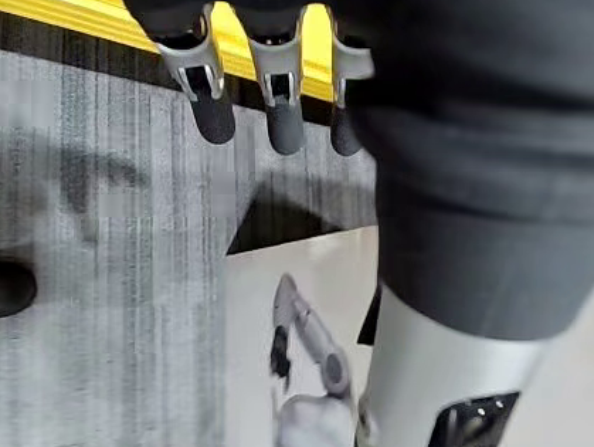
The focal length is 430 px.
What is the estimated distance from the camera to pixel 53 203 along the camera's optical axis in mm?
551

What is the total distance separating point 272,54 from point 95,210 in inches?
19.83

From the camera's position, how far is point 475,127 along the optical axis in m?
0.059

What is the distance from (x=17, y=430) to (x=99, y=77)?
17.40 inches

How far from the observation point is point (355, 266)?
432 mm

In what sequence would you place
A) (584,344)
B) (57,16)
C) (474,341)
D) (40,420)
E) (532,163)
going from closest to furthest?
(532,163) < (474,341) < (584,344) < (57,16) < (40,420)

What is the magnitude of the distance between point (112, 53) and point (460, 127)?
652mm

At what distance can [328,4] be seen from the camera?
0.073 meters

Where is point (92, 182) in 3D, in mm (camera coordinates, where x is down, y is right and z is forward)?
(-51, -257, 576)

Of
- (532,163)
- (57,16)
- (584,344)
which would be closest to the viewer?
(532,163)

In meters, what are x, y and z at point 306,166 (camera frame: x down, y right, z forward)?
(-0.094, 0.018, 0.723)

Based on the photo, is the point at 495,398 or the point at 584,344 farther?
the point at 584,344

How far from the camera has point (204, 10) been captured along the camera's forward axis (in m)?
0.095

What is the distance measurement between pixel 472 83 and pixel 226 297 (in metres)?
0.582

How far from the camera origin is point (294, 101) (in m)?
0.158

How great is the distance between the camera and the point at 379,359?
98 mm

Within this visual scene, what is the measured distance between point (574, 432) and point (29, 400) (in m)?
0.558

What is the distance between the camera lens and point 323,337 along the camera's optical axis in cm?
47.7

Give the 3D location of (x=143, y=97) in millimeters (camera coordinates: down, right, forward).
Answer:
(-172, -208, 625)

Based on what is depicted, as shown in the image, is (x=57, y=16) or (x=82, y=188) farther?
(x=82, y=188)

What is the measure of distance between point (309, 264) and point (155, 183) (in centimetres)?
24.7

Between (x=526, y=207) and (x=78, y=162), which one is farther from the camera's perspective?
(x=78, y=162)

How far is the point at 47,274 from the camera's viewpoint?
1.768ft
